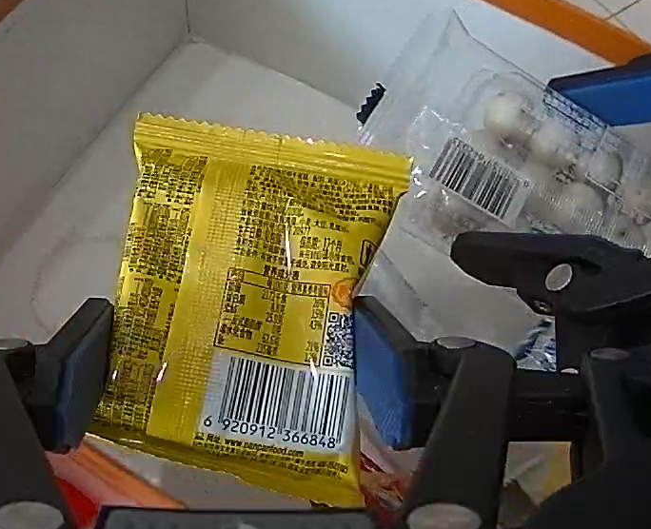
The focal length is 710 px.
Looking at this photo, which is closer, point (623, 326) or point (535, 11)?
point (623, 326)

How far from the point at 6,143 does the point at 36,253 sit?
0.185 ft

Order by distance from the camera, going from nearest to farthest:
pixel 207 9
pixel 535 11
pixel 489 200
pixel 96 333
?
pixel 96 333
pixel 489 200
pixel 535 11
pixel 207 9

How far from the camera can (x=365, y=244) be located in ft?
0.503

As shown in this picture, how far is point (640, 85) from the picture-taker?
180 millimetres

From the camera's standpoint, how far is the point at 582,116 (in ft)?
0.643

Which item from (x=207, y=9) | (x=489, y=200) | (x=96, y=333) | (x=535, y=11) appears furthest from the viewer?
(x=207, y=9)

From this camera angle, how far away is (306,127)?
1.108 ft

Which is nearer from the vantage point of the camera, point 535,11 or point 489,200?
point 489,200

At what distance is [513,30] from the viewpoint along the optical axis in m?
0.264

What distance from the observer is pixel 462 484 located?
0.240 feet

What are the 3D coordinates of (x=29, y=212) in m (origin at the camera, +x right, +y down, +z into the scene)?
(-0.131, -0.021, 0.296)

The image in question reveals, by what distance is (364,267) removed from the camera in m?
0.152

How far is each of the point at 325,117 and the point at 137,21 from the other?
0.102 m

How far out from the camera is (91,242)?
29.9cm

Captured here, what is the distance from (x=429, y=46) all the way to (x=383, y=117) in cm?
2.8

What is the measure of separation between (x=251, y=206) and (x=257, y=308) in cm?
2.2

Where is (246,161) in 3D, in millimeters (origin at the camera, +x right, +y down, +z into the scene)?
(-17, -23, 155)

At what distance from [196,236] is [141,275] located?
0.014 meters

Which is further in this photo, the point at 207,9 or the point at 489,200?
the point at 207,9

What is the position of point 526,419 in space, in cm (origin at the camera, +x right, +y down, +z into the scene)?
(2.9, 2.3, 9.8)

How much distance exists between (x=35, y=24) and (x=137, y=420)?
17.0cm

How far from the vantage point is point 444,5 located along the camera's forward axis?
272 millimetres
